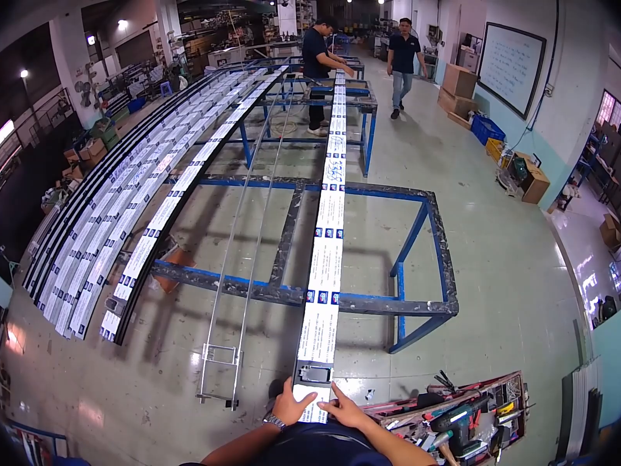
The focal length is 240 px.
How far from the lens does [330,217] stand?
0.90m

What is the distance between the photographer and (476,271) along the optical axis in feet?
5.24

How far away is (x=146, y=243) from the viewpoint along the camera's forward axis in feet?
2.73

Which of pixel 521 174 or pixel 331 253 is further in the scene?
pixel 521 174

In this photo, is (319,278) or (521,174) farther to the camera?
(521,174)

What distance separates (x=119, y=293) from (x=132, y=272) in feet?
0.36

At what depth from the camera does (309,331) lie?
2.088 ft

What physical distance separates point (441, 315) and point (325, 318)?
42.5 cm

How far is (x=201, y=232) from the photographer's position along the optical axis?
1897 mm

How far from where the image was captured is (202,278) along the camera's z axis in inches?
31.78

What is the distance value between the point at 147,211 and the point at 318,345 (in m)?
2.31

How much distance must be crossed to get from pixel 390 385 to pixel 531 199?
2.74 metres

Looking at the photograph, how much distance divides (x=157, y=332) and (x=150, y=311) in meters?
0.20

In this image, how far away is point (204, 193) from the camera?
2.14 metres

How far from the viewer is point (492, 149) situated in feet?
8.40

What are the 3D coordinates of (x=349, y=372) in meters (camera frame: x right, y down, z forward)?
(0.234, 0.843, 1.248)

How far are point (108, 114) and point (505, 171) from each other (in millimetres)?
6120

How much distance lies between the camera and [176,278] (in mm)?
814

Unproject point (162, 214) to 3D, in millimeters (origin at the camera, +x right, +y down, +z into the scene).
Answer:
(-678, -79, 936)

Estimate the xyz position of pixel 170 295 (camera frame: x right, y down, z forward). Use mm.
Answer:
(-1054, 484, 1535)
